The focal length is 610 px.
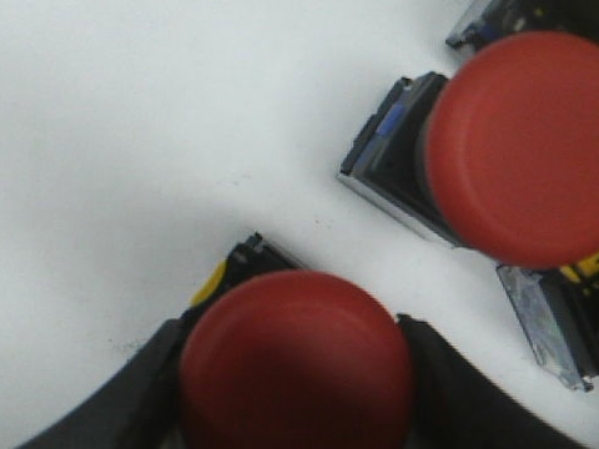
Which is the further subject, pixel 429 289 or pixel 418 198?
pixel 429 289

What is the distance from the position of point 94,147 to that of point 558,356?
0.135 meters

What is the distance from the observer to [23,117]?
16.1cm

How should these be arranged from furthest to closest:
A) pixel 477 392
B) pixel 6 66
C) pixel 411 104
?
pixel 6 66, pixel 411 104, pixel 477 392

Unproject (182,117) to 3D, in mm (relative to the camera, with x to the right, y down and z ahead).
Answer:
(-32, -29, 166)

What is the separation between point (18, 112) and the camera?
0.160m

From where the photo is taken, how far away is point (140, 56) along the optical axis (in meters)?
0.163

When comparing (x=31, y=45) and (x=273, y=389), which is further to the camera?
(x=31, y=45)

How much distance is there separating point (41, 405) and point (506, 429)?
0.129 m

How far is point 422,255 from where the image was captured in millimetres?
176

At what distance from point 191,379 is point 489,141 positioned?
62 mm

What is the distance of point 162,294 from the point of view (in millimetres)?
168

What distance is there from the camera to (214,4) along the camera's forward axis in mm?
165

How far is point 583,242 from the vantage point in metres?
0.100

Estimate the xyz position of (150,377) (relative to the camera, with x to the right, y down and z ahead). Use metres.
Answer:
(-0.024, 0.024, 0.097)

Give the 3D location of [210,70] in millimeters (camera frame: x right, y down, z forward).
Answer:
(-24, -42, 166)

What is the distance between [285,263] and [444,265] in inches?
2.03

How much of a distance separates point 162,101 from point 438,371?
0.104m

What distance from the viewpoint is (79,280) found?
0.165 m

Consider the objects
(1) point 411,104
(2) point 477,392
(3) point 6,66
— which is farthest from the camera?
(3) point 6,66

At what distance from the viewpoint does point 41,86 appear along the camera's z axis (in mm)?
161

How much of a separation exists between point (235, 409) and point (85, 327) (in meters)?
0.081

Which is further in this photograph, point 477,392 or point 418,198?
point 418,198
